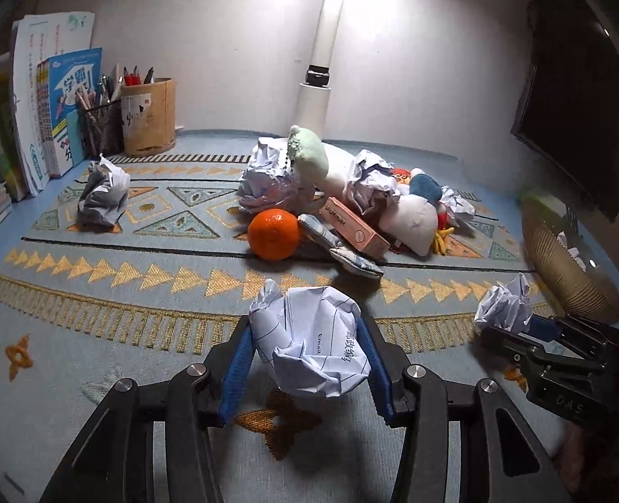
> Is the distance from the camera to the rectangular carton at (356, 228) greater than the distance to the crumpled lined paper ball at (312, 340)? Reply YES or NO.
YES
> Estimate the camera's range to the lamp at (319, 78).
about 300 millimetres
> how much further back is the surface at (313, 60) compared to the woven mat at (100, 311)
about 151 millimetres
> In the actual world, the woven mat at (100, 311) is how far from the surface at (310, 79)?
about 362 millimetres
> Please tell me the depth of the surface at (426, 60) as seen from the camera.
about 328 millimetres
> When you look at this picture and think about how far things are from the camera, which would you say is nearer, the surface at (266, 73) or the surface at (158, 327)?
the surface at (158, 327)
